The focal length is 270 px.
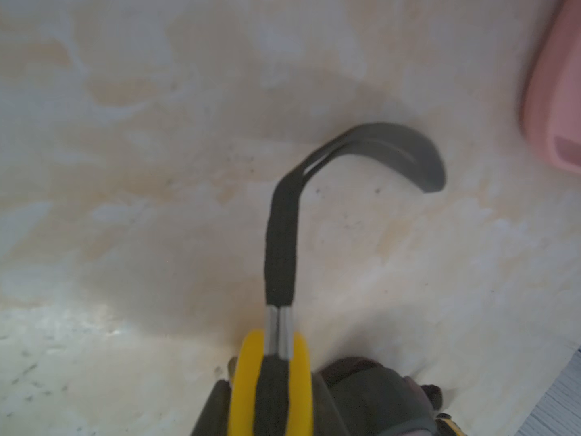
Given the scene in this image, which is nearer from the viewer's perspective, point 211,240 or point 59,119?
point 59,119

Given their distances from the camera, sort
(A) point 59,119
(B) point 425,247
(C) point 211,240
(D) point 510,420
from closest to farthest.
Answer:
(A) point 59,119 → (C) point 211,240 → (B) point 425,247 → (D) point 510,420

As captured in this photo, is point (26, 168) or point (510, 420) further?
point (510, 420)

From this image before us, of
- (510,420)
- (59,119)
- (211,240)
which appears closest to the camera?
(59,119)

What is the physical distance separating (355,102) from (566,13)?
9.7 centimetres

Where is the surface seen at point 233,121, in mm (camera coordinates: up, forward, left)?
(26, 77, 17)

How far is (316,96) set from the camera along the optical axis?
0.282ft

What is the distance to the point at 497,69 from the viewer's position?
116mm

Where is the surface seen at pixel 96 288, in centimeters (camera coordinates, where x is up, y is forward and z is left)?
(-2.0, 7.6, 5.8)

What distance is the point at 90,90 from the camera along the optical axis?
6.0 centimetres

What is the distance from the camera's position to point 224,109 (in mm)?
75

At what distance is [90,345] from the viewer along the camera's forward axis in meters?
0.08

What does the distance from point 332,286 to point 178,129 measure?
0.276 ft

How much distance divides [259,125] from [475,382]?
0.945ft

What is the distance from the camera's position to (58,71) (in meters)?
0.06

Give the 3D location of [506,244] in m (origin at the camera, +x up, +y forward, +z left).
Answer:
(-0.015, 0.174, -0.129)

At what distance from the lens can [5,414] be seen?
76 mm

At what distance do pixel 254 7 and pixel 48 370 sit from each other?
116 millimetres

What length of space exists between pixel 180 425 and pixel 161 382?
0.088 ft

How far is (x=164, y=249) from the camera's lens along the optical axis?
81mm

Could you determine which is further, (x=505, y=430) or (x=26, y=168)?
(x=505, y=430)

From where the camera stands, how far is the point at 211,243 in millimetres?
87

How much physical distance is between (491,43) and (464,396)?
0.26 m
